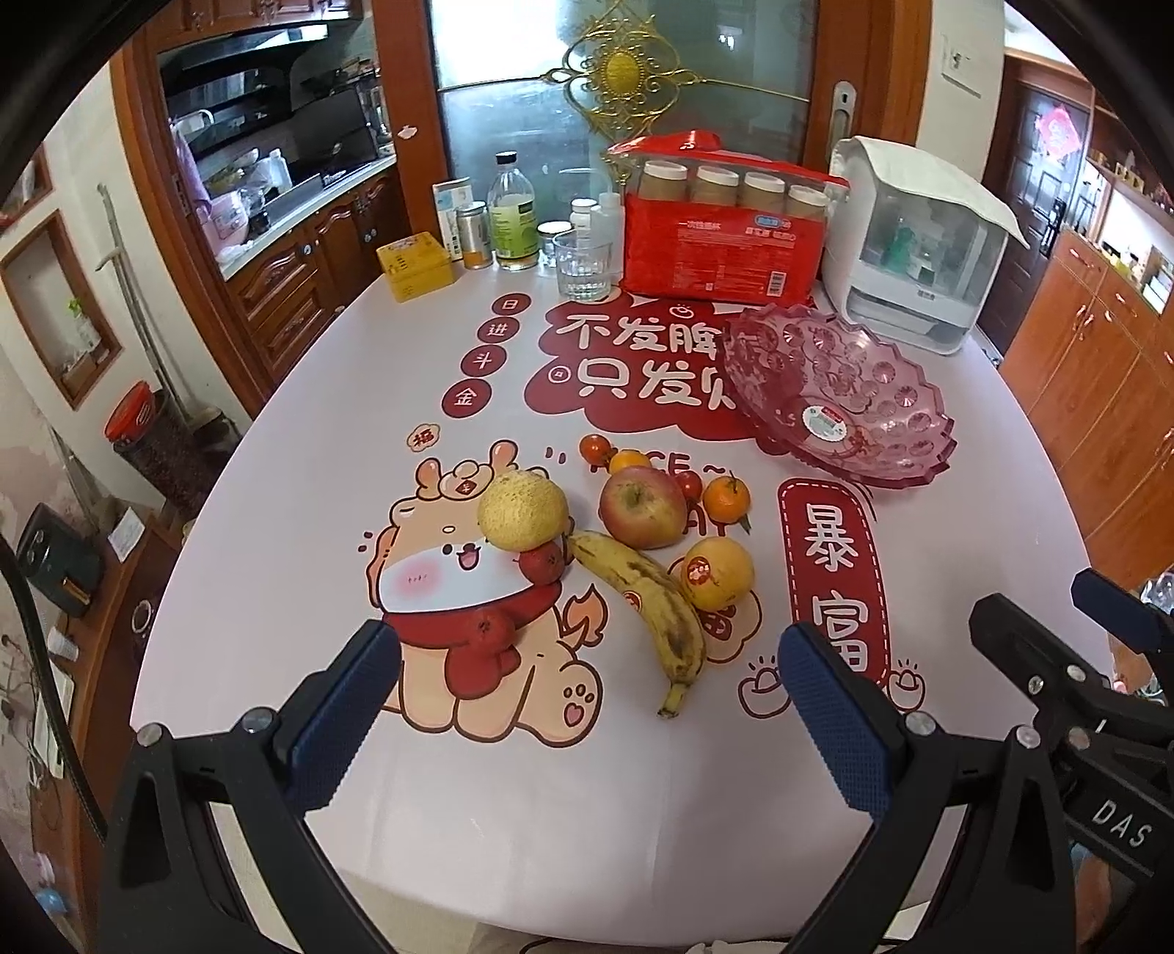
<question>Please check if the yellow pear-like fruit at [523, 511]'s width goes beyond 0.1 metres.
(A) No
(B) Yes</question>
<answer>A</answer>
<question>What does the small orange at [727, 494] measure across?
(A) 0.040 metres
(B) 0.015 metres
(C) 0.025 metres
(D) 0.066 metres</question>
<answer>A</answer>
<question>Guess how far the red-yellow apple at [642, 501] is from the lens.
(A) 0.645 metres
(B) 0.457 metres
(C) 0.229 metres
(D) 0.323 metres</question>
<answer>D</answer>
